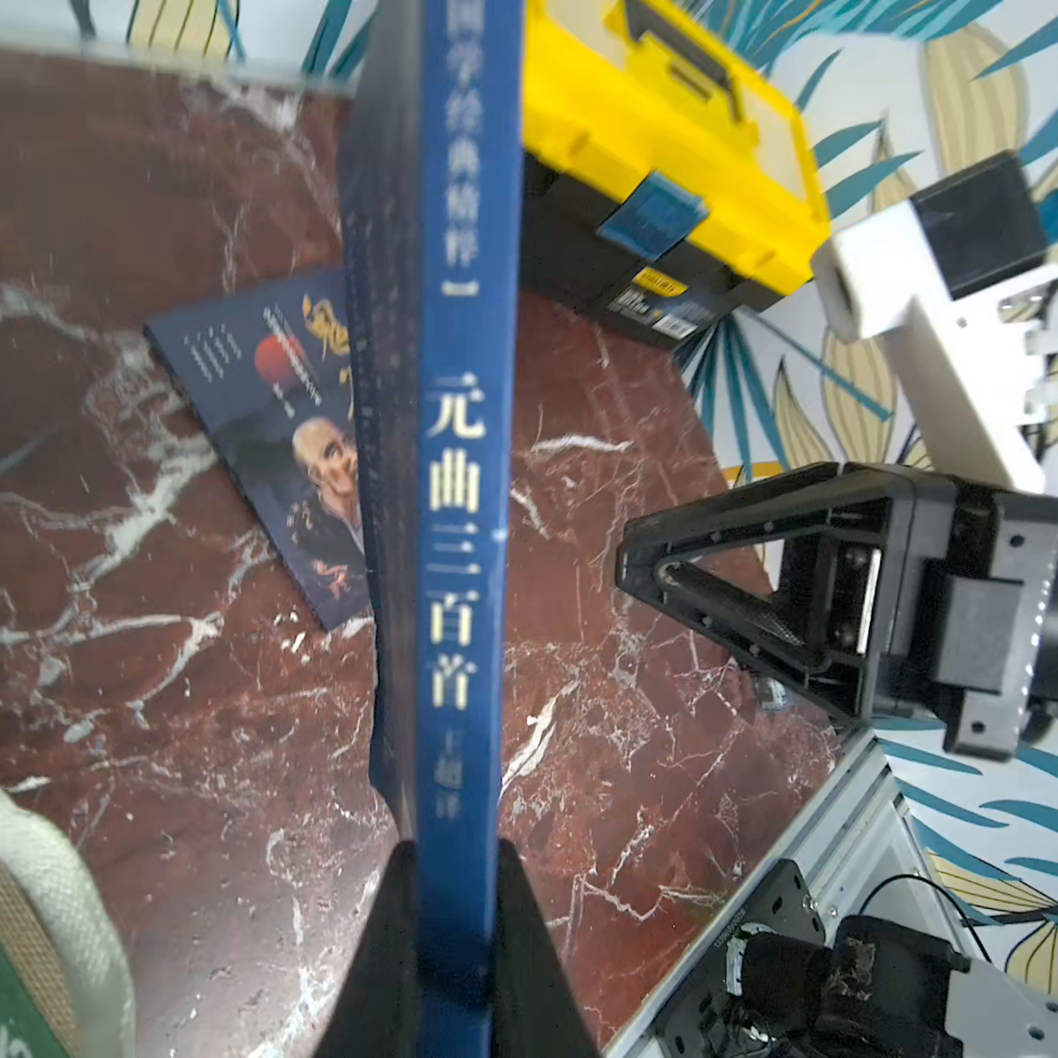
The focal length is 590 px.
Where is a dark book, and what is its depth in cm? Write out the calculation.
Pixel: (250, 350)
Opposite edges: (240, 292), (332, 628)
Size in the image = √((332 - 240)² + (628 - 292)²) = 348 px
Physical size ≈ 21.5 cm
Depth = focal length × physical size / size in the image = 590 × 21.5 / 348 = 36.5 cm
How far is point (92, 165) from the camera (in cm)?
38.0
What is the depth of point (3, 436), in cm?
31.5
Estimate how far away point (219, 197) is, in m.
0.422
